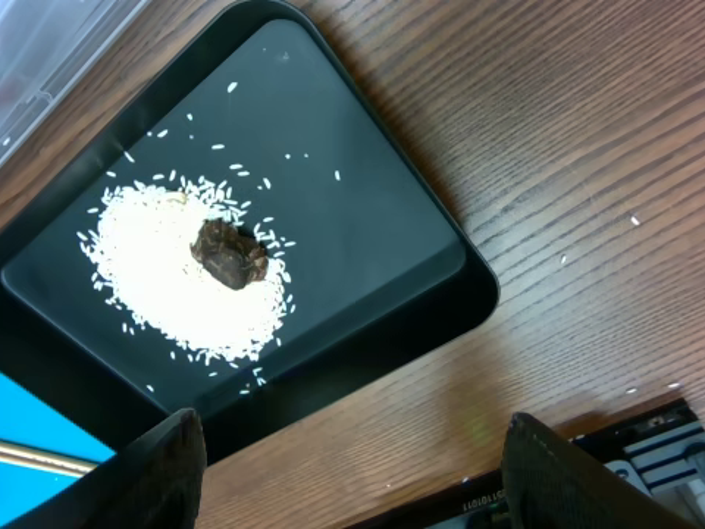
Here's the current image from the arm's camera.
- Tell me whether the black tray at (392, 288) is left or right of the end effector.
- Right for the black tray.
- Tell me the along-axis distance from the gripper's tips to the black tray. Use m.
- Around 0.184 meters to go.
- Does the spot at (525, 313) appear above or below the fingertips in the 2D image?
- The spot at (525, 313) appears above the fingertips in the 2D image.
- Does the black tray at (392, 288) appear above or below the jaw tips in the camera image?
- In the camera image, the black tray at (392, 288) is above the jaw tips.
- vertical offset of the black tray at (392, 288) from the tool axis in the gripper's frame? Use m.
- Shift 0.063 meters down.
